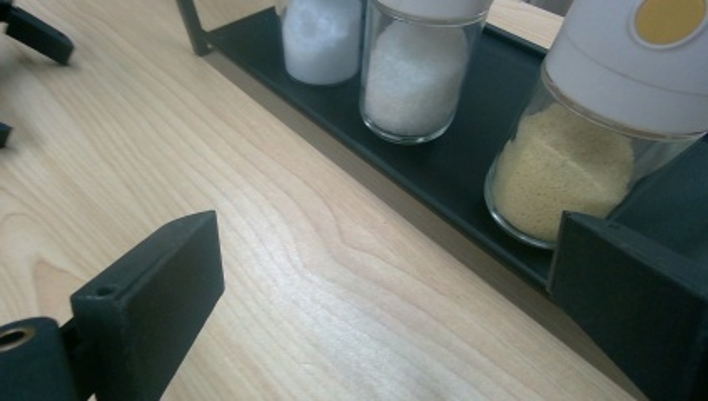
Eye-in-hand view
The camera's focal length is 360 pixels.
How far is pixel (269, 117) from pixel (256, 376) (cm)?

14.5 centimeters

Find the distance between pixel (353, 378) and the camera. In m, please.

0.129 meters

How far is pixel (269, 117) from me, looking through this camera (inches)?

8.6 inches

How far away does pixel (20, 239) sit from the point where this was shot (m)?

0.155 meters

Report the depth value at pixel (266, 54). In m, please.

0.251 meters

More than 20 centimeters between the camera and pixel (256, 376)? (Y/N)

N

